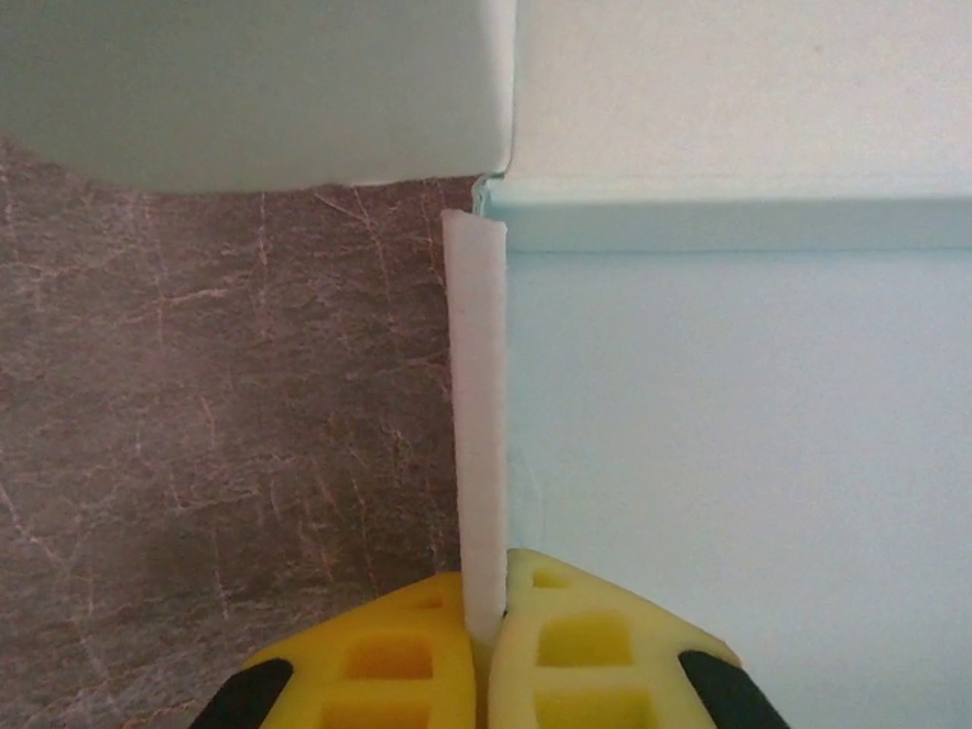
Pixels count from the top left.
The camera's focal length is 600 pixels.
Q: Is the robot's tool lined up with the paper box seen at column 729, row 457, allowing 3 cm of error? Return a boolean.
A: false
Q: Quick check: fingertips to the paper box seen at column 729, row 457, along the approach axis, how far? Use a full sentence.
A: The gripper's remaining advance to be level with the paper box seen at column 729, row 457 is 1.0 in.
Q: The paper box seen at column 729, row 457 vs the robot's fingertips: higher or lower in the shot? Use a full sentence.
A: The paper box seen at column 729, row 457 is higher in the shot.
